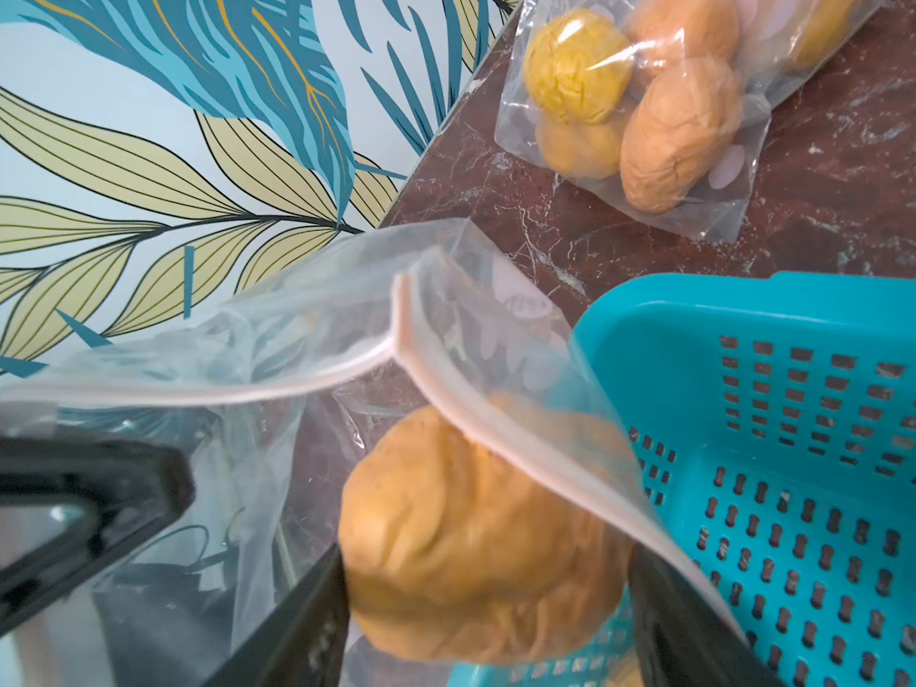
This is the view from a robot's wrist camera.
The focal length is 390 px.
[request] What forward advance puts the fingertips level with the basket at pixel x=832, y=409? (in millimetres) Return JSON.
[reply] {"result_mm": 55}
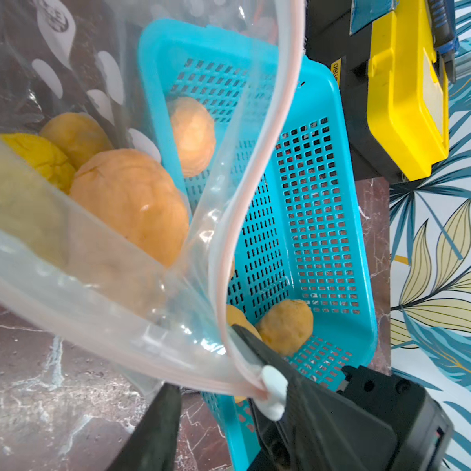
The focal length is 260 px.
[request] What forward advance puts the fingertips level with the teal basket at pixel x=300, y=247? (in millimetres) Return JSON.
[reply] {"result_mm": 280}
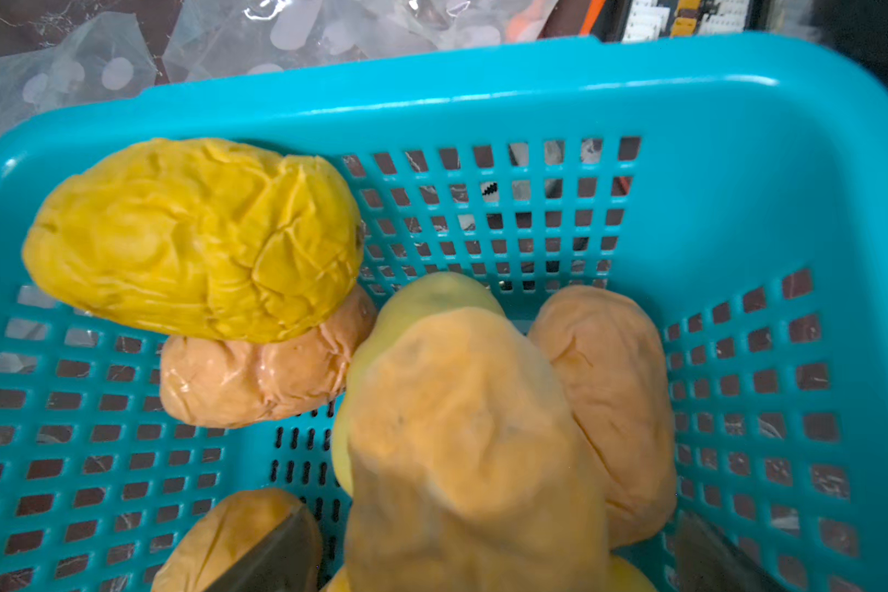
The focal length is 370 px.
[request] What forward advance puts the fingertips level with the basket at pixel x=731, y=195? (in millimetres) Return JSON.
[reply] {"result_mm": 45}
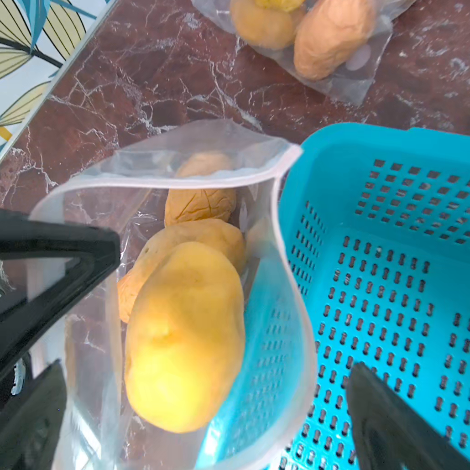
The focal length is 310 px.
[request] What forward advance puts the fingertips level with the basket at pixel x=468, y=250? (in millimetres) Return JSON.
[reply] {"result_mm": 141}
